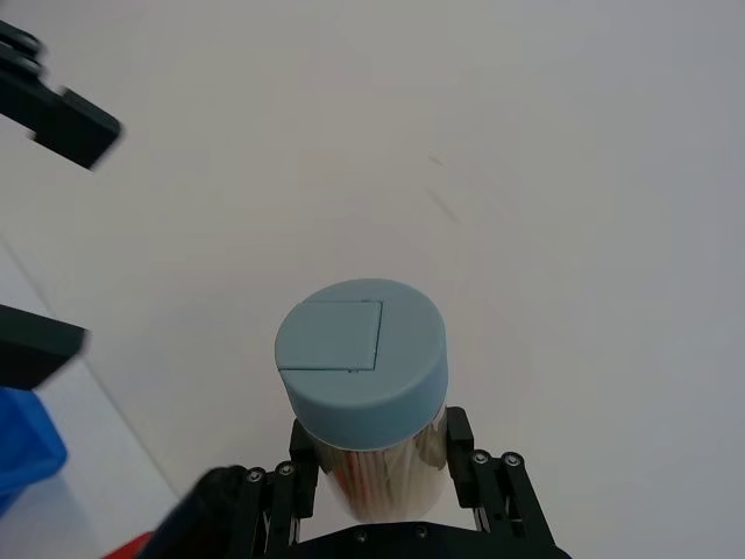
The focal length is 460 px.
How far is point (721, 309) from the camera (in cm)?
28.9
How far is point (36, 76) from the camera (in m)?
0.129
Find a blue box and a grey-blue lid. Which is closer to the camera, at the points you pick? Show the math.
Blue box: at (32, 447), depth ≈ 29.9 cm
Grey-blue lid: at (361, 354), depth ≈ 11.8 cm
Compare the depths: 11.8 < 29.9
Closer to the camera: grey-blue lid
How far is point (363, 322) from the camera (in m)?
0.127
